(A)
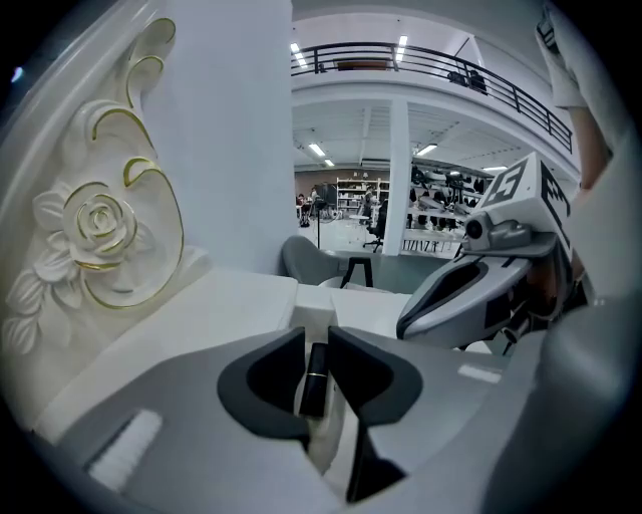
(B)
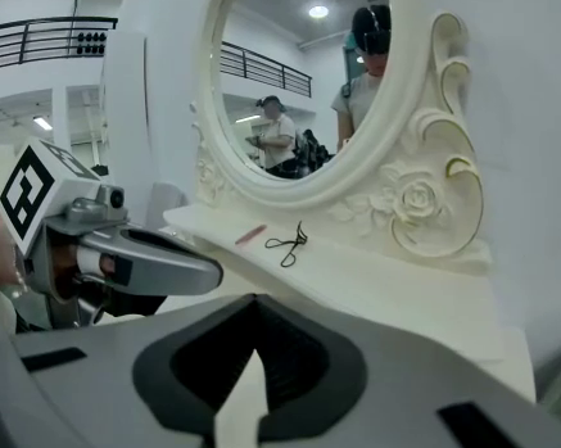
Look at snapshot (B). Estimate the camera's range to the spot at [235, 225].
The spot at [235, 225] is at a depth of 0.420 meters.
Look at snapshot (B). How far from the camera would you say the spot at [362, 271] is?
The camera is separated from the spot at [362, 271] by 0.258 meters.
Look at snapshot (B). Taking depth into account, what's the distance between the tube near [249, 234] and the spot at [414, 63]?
The distance from the tube near [249, 234] to the spot at [414, 63] is 0.368 meters.
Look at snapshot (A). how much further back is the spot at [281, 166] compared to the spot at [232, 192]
Along the optical axis, the spot at [281, 166] is offset behind the spot at [232, 192] by 0.191 meters.
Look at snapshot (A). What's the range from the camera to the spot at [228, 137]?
The spot at [228, 137] appears at a camera distance of 0.215 meters.
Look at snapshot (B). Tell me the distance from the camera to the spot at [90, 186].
From where the picture was taken, the spot at [90, 186] is about 0.120 meters away.
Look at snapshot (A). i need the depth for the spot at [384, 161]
The distance from the camera to the spot at [384, 161] is 3.587 meters.
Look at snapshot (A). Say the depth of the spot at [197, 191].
The spot at [197, 191] is at a depth of 0.182 meters.
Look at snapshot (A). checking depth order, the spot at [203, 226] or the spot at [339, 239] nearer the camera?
Looking at the spot at [203, 226] and the spot at [339, 239], what sits nearer the lens is the spot at [203, 226].
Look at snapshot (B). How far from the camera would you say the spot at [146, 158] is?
The spot at [146, 158] lies at roughly 0.981 meters from the camera.
